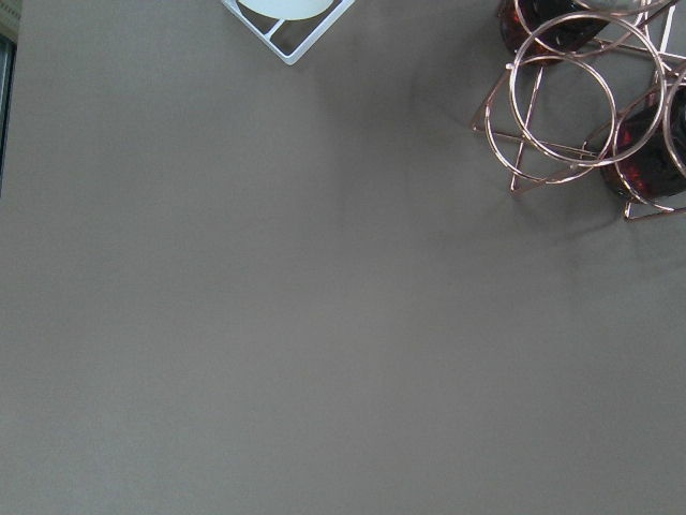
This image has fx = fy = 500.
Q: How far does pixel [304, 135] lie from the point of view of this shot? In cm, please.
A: About 40.5 cm.
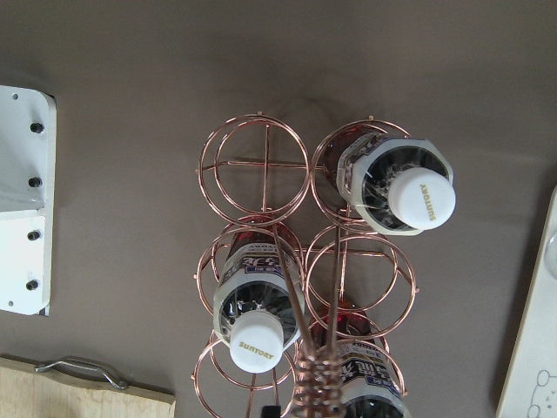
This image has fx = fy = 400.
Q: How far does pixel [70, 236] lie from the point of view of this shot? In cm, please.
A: About 46.7 cm.
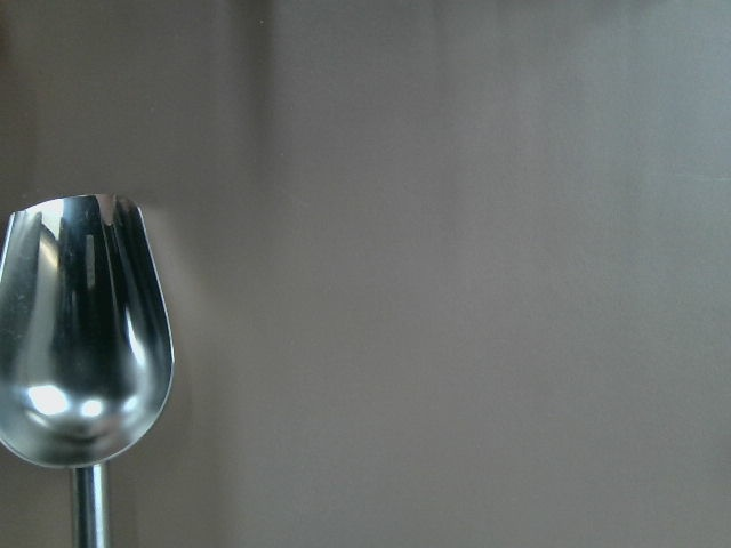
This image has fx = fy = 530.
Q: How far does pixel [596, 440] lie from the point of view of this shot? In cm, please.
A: About 34.0 cm.
